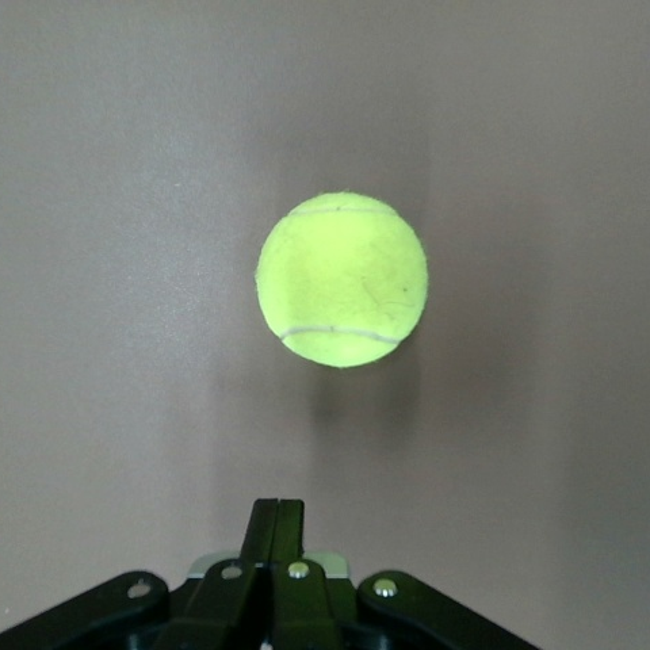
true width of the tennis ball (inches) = 2.5
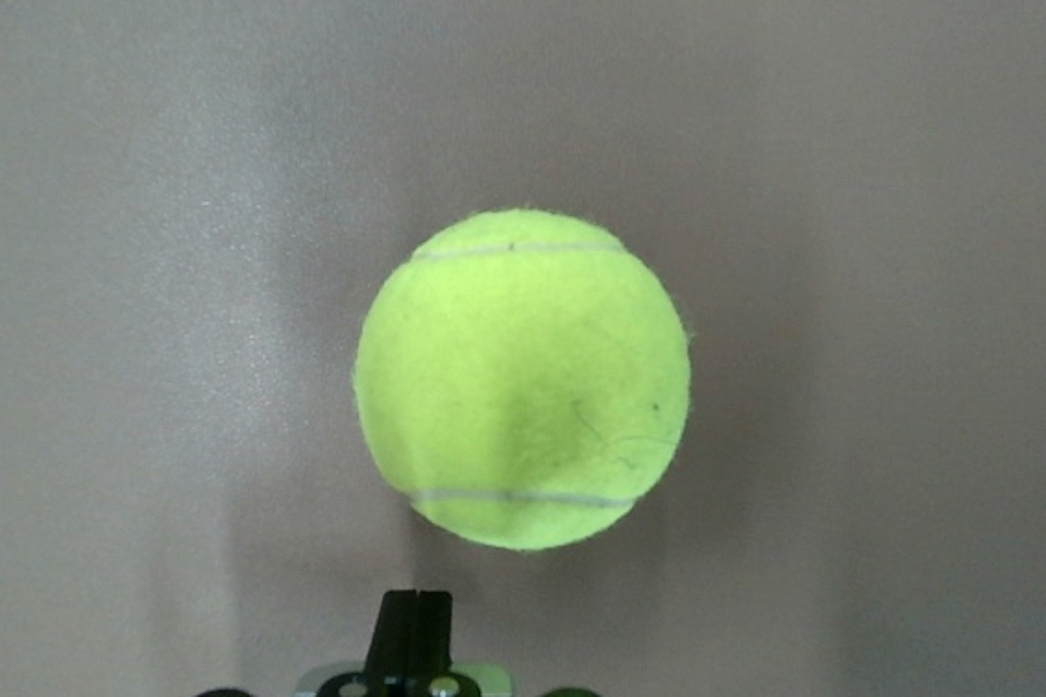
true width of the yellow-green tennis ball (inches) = 2.4
